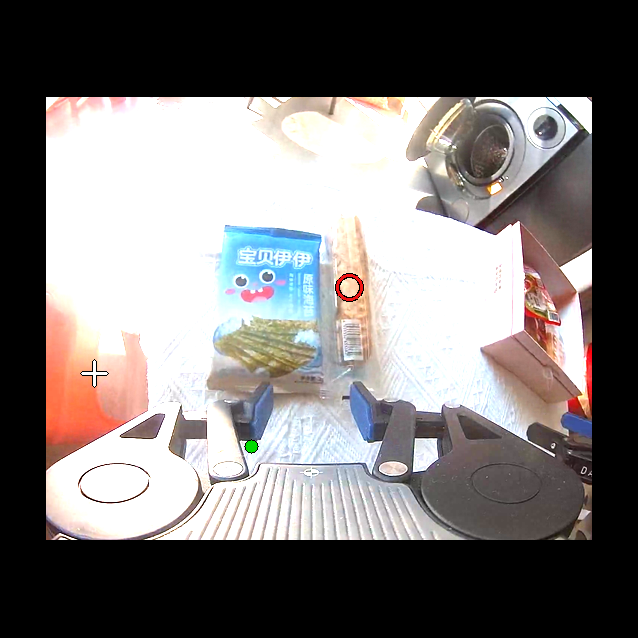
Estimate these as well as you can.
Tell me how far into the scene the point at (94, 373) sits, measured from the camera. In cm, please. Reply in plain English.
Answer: The point at (94, 373) sits about 40 centimetres away.
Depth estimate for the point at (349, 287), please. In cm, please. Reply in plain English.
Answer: Estimated at 22 centimetres.
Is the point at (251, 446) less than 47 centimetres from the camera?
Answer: yes
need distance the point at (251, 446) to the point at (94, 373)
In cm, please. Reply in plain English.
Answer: It's about 43 centimetres.
